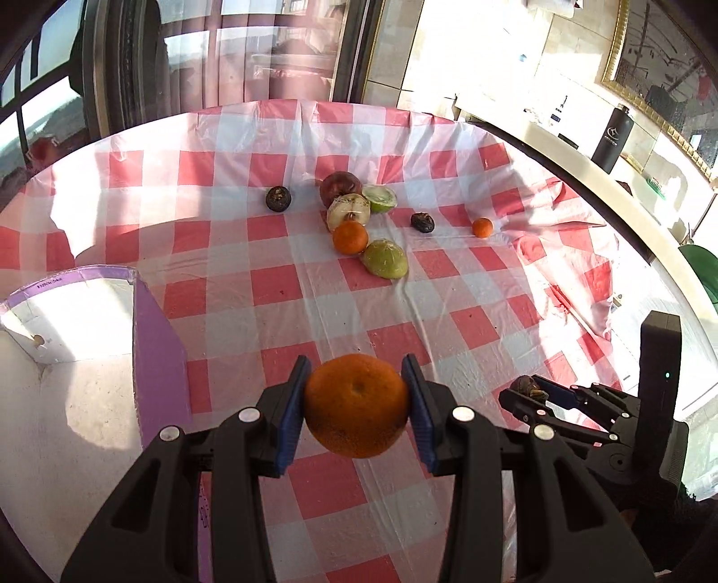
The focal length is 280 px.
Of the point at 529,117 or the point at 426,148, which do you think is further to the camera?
the point at 529,117

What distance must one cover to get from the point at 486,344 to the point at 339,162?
35.4 centimetres

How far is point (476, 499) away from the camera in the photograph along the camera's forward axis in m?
0.05

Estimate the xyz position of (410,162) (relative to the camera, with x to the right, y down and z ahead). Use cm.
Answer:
(9.7, -24.3, 46.0)

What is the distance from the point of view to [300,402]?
0.307 ft

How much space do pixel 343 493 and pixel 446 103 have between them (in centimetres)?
80.3

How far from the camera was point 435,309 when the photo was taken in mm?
336

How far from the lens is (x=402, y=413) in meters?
0.09

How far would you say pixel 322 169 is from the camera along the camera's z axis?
0.42 m

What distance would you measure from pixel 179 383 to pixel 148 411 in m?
0.08

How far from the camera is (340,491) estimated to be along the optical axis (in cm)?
19.1

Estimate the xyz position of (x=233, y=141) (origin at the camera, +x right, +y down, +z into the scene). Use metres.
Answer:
(-0.174, -0.215, 0.318)

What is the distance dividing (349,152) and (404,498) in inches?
18.47

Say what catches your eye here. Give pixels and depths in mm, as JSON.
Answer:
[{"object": "checked tablecloth", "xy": [278, 287], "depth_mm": 315}, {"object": "orange tangerine", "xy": [357, 406], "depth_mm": 87}, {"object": "open purple box", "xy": [155, 341], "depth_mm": 158}, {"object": "red apple", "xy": [340, 185], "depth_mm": 383}, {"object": "small tangerine", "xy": [483, 228], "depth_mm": 447}]

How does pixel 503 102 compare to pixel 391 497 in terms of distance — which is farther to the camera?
pixel 503 102

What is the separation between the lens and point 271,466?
6.4cm

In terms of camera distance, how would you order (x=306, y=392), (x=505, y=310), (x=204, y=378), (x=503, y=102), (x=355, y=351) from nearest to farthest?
(x=306, y=392) → (x=204, y=378) → (x=355, y=351) → (x=505, y=310) → (x=503, y=102)

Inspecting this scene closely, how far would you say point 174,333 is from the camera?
0.700 feet
